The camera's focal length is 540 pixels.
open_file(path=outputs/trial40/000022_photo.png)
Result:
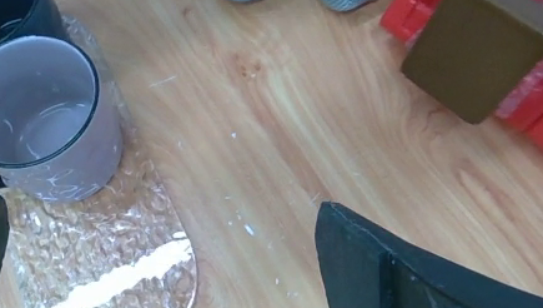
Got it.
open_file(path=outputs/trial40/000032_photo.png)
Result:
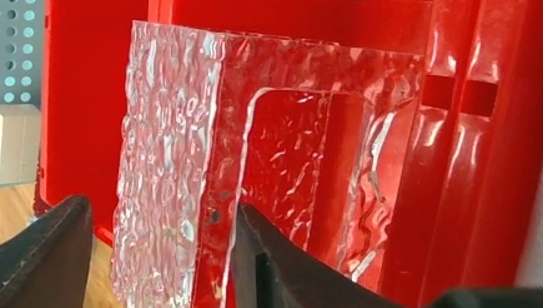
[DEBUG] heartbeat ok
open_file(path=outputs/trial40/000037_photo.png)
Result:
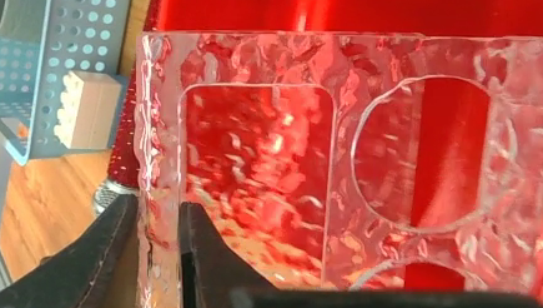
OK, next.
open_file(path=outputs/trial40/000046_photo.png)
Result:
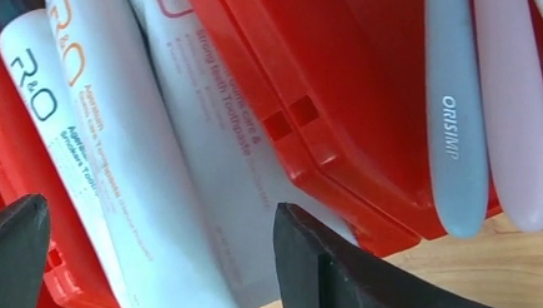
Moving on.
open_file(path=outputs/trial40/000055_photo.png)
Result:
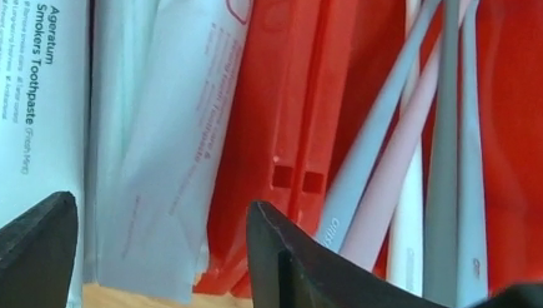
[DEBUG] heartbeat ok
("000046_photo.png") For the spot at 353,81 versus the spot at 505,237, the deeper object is the spot at 505,237.
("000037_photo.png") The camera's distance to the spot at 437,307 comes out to 3.6 centimeters.
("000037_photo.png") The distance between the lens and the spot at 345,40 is 14.2 centimeters.
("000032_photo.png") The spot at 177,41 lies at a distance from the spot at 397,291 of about 8.7 centimeters.
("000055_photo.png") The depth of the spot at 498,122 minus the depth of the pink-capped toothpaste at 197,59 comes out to 8.2 centimeters.
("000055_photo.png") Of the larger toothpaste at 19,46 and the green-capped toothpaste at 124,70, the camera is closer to the larger toothpaste.
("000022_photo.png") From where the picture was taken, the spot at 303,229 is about 37.0 centimeters away.
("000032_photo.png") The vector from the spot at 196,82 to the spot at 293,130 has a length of 2.9 centimeters.
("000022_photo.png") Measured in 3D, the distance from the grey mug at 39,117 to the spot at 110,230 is 10.1 centimeters.
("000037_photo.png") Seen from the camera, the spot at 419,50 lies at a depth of 14.1 centimeters.
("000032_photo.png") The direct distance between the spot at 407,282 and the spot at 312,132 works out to 4.3 centimeters.
